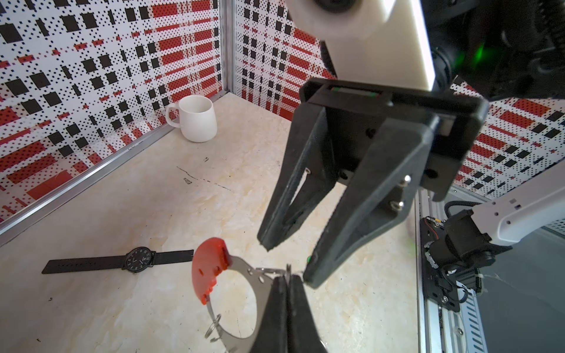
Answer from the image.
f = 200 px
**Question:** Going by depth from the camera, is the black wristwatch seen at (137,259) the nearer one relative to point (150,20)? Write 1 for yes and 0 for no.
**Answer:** 1

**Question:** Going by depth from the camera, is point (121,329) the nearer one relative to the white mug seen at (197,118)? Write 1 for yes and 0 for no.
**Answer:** 1

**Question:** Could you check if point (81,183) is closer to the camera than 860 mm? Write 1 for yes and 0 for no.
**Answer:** 1

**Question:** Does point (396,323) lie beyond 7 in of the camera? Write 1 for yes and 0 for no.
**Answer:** 1

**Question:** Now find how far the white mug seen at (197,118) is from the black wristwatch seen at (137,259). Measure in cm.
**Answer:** 31.3 cm

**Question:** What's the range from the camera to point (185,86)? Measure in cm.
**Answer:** 62.4 cm

